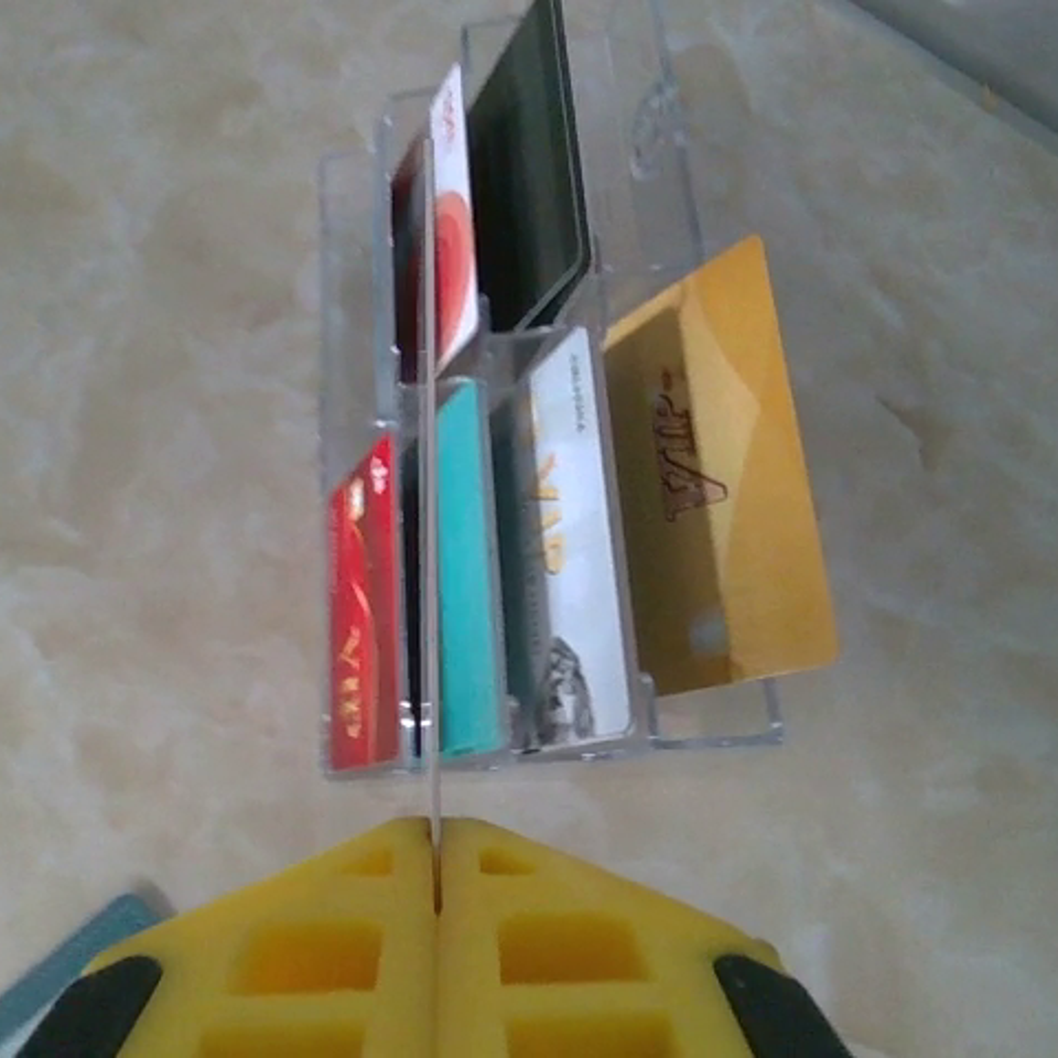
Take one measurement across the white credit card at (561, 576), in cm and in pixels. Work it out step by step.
Physical size ≈ 8.4 cm
Edges: (543, 361), (575, 743)
Size in pixels = √((575 - 543)² + (743 - 361)²) = 383 px
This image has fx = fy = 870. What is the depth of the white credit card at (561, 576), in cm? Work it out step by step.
Distance from the camera = focal length × physical size / size in pixels = 870 × 8.4 / 383 = 19.1 cm
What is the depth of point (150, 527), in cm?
28.3
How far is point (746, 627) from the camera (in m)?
0.158
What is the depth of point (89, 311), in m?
0.311
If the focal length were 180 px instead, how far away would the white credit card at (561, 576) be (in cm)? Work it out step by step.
Distance from the camera = focal length × physical size / size in pixels = 180 × 8.4 / 383 = 3.9 cm
